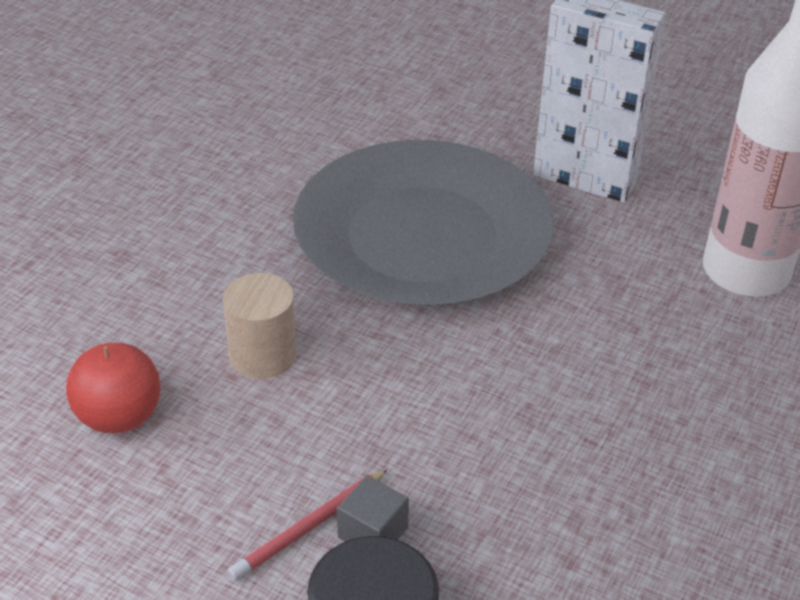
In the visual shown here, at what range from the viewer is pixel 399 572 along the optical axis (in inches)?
32.27

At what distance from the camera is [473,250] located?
3.623ft

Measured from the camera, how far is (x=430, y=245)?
110.9 cm

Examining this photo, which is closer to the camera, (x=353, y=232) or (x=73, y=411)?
(x=73, y=411)

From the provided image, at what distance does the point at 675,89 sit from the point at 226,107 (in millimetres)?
459

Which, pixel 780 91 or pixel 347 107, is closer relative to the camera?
pixel 780 91

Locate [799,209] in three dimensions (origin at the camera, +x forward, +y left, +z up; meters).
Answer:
(1.013, -0.320, 0.072)

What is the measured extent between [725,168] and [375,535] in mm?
427

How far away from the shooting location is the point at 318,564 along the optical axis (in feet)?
2.708

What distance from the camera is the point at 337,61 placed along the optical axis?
133.3 cm

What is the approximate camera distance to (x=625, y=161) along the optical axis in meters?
1.133

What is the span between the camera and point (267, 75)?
1.311 m

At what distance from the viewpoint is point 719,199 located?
3.439 feet

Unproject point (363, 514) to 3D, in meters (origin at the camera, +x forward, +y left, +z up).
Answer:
(0.853, 0.025, -0.145)

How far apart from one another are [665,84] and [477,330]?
16.71 inches

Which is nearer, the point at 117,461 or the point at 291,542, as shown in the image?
the point at 291,542

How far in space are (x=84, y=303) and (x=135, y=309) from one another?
4.4cm
